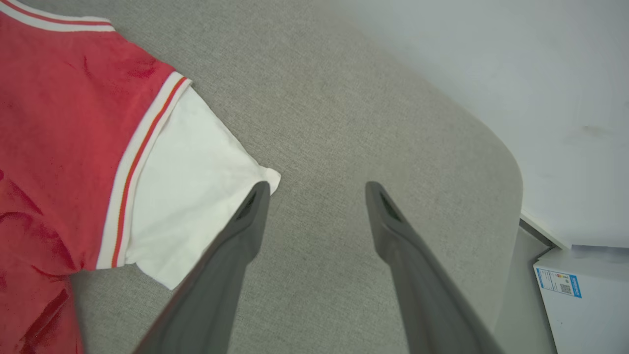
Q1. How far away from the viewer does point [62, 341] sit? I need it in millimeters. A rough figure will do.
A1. 164 mm.

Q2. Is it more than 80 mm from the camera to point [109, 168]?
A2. Yep.

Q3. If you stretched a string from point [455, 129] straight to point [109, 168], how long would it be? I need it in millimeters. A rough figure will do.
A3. 384 mm.

